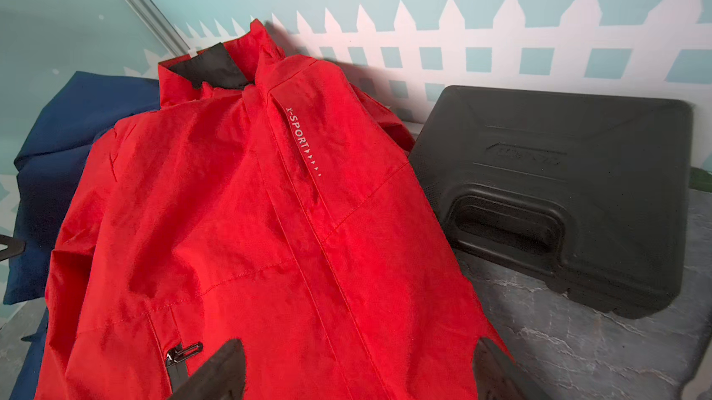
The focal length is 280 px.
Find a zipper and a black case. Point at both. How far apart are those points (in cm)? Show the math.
Zipper: at (176, 358), depth: about 25.6 cm
Black case: at (552, 175), depth: about 26.0 cm
Difference in the image plane: about 37.7 cm
Depth difference = 26.0 - 25.6 = 0.4 cm
Straight-line distance = sqrt(difference in the image plane^2 + depth difference^2) = sqrt(37.7^2 + 0.4^2) = 37.7 cm
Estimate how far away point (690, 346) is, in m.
0.22
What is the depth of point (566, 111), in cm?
29.0
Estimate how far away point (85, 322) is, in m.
0.26
